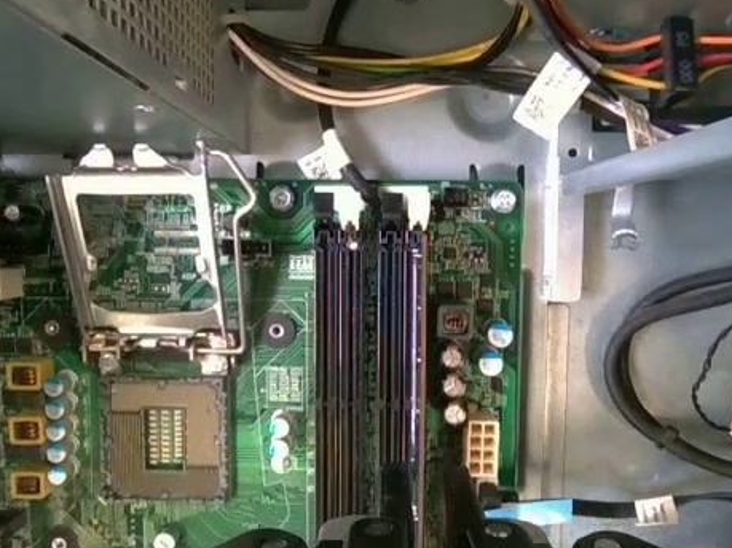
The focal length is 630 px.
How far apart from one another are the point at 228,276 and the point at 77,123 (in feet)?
0.216

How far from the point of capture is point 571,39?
0.169m

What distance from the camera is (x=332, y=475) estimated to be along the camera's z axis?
0.205m

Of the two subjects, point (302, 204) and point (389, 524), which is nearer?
point (389, 524)

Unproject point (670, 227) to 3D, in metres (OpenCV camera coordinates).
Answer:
(0.107, -0.016, 0.218)

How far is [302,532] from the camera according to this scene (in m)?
0.213

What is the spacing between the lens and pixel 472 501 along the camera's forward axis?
128 mm

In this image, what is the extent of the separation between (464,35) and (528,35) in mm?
22

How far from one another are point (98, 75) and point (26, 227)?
117 millimetres

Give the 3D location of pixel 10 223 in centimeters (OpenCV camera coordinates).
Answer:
(-11.6, -1.6, 20.8)

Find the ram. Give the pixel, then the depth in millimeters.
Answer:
(393, 362), 200 millimeters

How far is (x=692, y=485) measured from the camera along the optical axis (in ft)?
0.719

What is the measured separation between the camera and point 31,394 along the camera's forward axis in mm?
210

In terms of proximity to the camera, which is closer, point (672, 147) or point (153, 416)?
point (672, 147)

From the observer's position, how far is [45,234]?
0.208m

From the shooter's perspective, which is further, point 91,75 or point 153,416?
point 153,416

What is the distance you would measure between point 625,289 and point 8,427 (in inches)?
8.49

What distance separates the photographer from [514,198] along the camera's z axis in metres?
0.204
